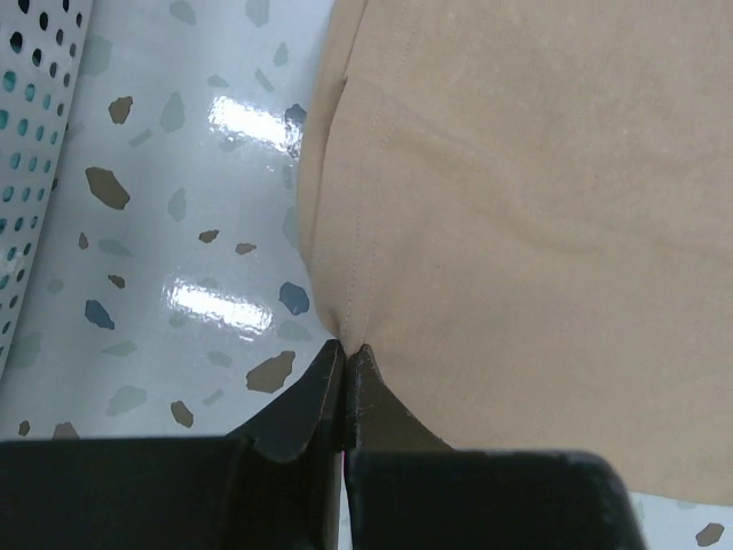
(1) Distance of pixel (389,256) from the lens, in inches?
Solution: 7.5 in
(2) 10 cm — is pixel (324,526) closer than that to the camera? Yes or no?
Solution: yes
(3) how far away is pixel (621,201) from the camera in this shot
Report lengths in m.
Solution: 0.203 m
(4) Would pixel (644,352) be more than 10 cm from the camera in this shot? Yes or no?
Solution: yes
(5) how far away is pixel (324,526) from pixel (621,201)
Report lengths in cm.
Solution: 19.5 cm
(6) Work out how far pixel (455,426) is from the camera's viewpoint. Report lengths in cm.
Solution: 21.0 cm
